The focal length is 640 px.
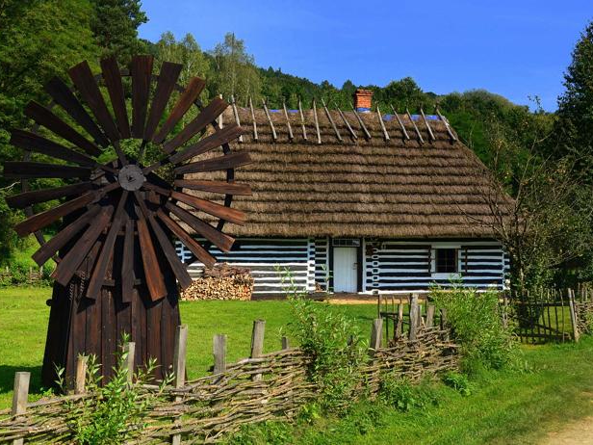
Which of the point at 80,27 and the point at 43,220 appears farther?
the point at 80,27

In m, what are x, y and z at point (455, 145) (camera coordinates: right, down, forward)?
(6.09, -2.93, 24.46)

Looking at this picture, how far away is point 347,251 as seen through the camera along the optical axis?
2219 cm

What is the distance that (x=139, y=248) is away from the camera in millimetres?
8838

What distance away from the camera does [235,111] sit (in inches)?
913

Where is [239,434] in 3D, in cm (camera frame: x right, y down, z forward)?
(-60, 221, 667)

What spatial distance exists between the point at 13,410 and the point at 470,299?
772cm

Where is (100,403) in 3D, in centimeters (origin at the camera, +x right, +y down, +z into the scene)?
(-171, 158, 559)

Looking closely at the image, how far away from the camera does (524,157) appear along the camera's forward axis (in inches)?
1450

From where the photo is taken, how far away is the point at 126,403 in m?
5.56

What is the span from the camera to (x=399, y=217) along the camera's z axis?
21.3 metres

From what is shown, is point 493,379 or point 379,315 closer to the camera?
point 493,379

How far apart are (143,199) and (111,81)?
1729 mm

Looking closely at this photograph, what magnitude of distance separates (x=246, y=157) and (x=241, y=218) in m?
0.94

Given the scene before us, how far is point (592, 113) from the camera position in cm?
2872

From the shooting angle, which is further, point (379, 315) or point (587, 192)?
point (587, 192)

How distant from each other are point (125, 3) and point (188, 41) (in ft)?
19.8

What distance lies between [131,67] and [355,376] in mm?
5236

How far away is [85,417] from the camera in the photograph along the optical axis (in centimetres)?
544

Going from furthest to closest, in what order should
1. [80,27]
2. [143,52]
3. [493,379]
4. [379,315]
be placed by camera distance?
[143,52] → [80,27] → [379,315] → [493,379]

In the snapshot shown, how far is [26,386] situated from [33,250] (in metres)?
31.2

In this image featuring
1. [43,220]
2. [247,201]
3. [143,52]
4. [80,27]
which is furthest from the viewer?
[143,52]

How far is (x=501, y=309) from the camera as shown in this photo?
12341 millimetres
